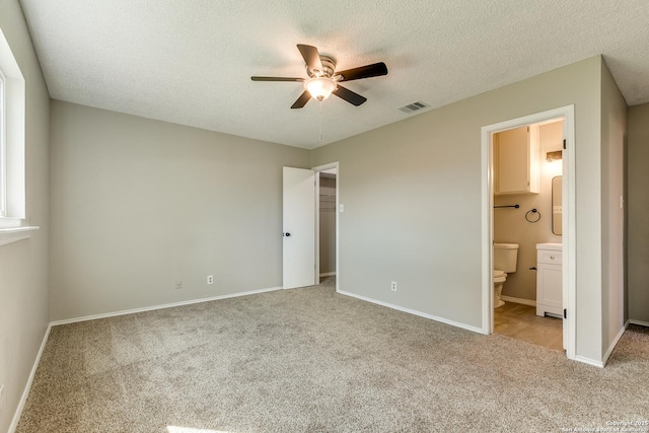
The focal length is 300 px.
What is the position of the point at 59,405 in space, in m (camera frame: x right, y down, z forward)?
(-1.64, 1.17, 1.83)

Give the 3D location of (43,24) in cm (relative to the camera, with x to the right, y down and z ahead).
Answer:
(-192, -131, 202)

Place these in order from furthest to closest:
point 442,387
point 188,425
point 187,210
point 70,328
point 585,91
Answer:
point 187,210 > point 70,328 > point 585,91 > point 442,387 > point 188,425

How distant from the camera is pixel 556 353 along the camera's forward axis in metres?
2.52

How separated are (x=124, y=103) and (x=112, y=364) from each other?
2699 millimetres

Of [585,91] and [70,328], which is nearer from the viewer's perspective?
[585,91]

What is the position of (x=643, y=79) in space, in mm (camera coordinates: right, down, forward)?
(2879, -1236, 2676)

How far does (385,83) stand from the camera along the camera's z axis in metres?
2.83

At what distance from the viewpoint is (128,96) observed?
3150 millimetres

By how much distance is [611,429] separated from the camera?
1623 millimetres

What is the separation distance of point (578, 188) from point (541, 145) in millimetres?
2084

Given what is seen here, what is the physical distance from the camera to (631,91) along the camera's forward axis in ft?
9.62

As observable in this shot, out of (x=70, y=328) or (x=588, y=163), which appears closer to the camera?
(x=588, y=163)

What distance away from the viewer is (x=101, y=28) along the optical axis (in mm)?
2068

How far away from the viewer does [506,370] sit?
2242 millimetres

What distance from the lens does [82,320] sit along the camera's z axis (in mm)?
3322

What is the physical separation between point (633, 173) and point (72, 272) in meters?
6.30

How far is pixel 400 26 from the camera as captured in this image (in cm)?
202

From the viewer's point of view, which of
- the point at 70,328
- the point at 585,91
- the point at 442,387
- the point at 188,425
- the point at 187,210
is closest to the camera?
the point at 188,425

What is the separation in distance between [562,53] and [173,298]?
482 centimetres

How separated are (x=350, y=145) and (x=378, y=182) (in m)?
0.86

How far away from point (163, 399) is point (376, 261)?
9.56ft

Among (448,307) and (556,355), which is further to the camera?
(448,307)
